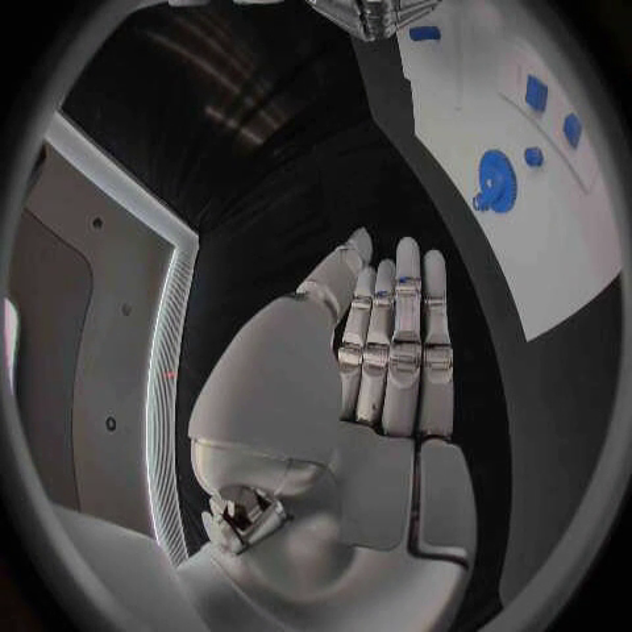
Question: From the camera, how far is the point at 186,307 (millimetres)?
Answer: 1365 millimetres from the camera.

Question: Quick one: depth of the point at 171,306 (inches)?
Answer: Maybe 49.9 inches.

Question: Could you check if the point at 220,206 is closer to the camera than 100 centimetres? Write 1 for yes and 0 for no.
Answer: 0

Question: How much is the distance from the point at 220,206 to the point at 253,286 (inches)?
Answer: I'd say 38.1 inches.

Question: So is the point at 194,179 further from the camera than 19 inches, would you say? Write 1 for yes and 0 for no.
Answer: 1

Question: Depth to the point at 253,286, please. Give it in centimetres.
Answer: Around 96.7 centimetres.

